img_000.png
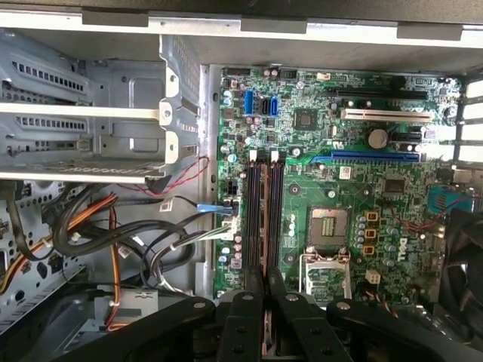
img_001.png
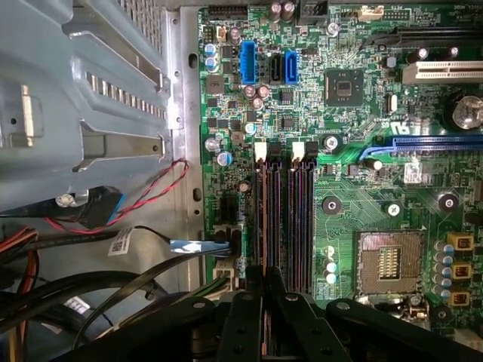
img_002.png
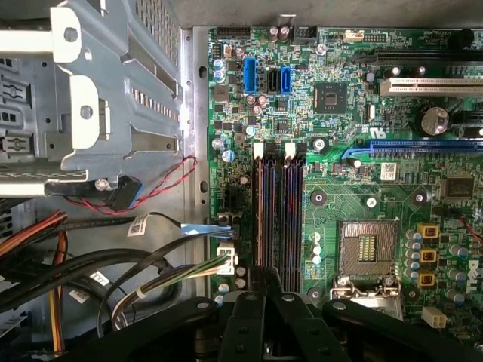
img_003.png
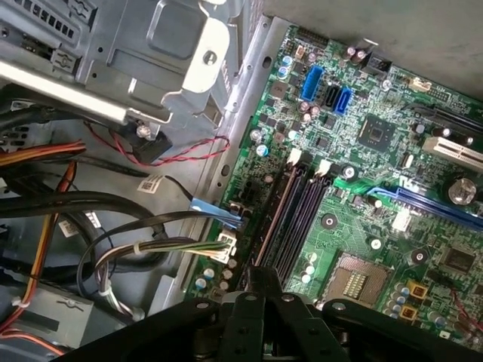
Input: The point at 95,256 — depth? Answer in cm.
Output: 20.4
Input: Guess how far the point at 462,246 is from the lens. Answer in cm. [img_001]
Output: 18.5
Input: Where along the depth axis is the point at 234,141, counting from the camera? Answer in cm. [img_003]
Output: 22.3
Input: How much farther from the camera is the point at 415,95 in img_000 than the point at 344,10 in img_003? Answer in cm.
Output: 11.8
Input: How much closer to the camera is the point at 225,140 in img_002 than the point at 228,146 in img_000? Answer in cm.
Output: 8.8
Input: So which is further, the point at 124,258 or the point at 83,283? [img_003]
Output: point at 124,258
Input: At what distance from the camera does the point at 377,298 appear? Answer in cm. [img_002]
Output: 22.2
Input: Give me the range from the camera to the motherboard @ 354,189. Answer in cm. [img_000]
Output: 31.0
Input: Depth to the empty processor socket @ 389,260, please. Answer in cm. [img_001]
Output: 19.1
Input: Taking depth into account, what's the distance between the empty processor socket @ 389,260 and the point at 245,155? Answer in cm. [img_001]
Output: 11.5
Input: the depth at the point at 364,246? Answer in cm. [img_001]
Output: 18.7
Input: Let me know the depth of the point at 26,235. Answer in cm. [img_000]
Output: 24.2
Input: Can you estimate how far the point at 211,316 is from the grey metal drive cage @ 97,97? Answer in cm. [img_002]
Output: 7.7
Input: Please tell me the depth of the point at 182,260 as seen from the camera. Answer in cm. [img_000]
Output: 32.8
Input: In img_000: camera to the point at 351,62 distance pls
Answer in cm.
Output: 26.7
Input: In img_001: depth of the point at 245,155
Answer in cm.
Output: 18.2
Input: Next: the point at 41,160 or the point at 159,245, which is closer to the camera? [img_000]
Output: point at 41,160
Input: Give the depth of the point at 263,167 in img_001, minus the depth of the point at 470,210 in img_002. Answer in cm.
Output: -5.0
